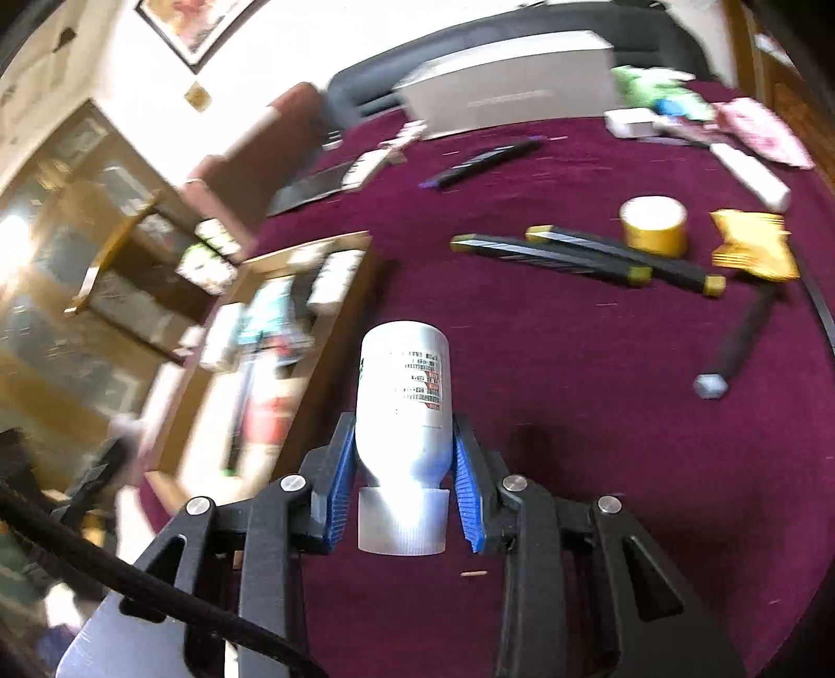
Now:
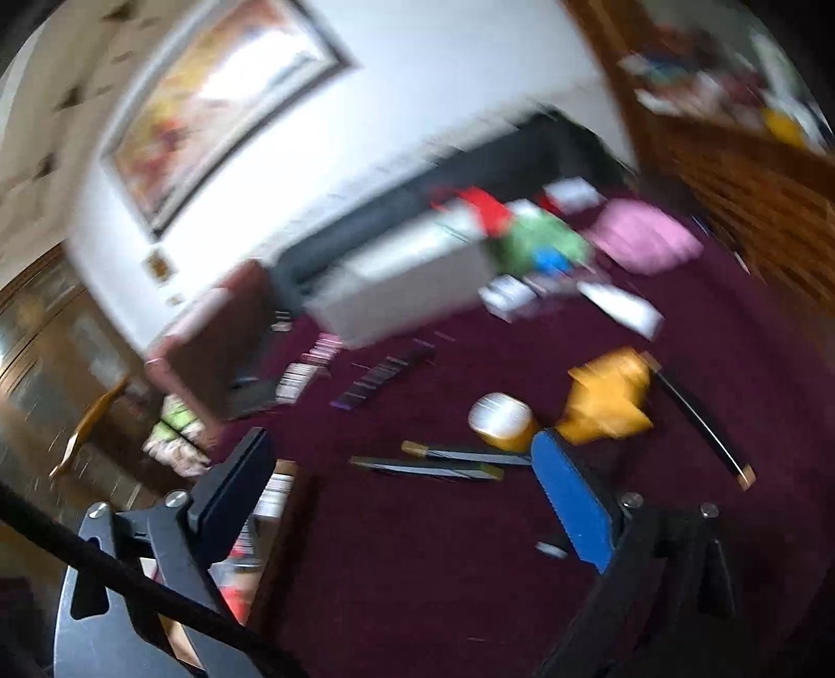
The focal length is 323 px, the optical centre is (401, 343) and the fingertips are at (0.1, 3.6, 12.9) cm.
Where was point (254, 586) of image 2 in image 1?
[303, 389]
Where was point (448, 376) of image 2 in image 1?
[562, 171]
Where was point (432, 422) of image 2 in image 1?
[547, 209]
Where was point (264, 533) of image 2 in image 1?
[320, 321]
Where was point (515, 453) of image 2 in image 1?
[662, 255]
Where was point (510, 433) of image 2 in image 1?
[664, 226]
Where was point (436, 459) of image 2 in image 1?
[558, 243]
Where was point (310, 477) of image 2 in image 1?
[382, 259]
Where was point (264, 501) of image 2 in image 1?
[321, 283]
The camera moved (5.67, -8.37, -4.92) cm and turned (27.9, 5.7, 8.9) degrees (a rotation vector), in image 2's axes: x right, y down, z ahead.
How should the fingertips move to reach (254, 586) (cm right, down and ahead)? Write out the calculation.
Same point in image 1: (303, 389)
Lens distortion: too large to triangulate
Estimated depth ≈ 21.3 cm
Right of the camera ≈ -13.7 cm
Down from the camera ≈ 22.8 cm
From the fingertips = (right, down, depth) − fingertips = (-13.7, 22.8, 21.3) − (0.1, 3.6, 12.9) = (-13.8, 19.2, 8.4) cm
Between the fingers? no
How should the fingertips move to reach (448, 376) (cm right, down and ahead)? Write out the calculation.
Same point in image 1: (562, 171)
Lens distortion: too large to triangulate
Estimated depth ≈ 36.2 cm
Right of the camera = (x − centre x) × depth / focal length = (448 − 401) × 36.2 / 323 = 5.3 cm
Down from the camera = (y − centre y) × depth / focal length = (376 − 343) × 36.2 / 323 = 3.7 cm
From the fingertips = (right, down, depth) − fingertips = (5.3, 3.7, 36.2) − (0.1, 3.6, 12.9) = (5.2, 0.1, 23.3) cm
Between the fingers? no
